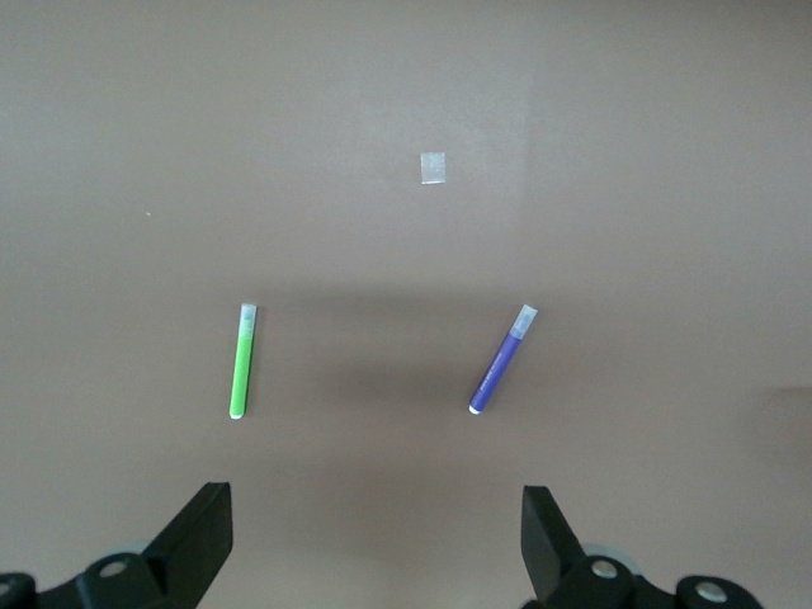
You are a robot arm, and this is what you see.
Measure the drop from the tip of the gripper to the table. I'd estimate 38.2cm.
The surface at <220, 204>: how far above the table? Its height is 0.0cm.
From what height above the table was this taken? It's 52.7cm up.
